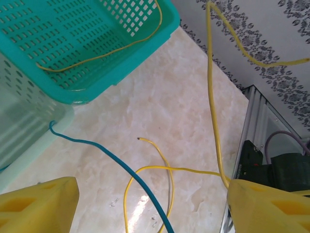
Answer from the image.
**Hey, which is nearer the camera, the point at (x=225, y=86) or the point at (x=130, y=100)?
1: the point at (x=130, y=100)
2: the point at (x=225, y=86)**
1

**Compare the depth of the point at (x=263, y=60) and the point at (x=140, y=170); which is closer to the camera?
1: the point at (x=140, y=170)
2: the point at (x=263, y=60)**
1

**camera to the point at (x=182, y=153) distance pls
1: 574 millimeters
2: 238 millimeters
3: 891 millimeters
4: 369 millimeters**
4

**Quick one: the point at (x=307, y=74) or the point at (x=183, y=179), which is farther out from the camera?
1: the point at (x=183, y=179)
2: the point at (x=307, y=74)**
2

**The point at (x=183, y=179) to the point at (x=140, y=170), how far?
1: 92 millimeters
2: 59 millimeters**
1

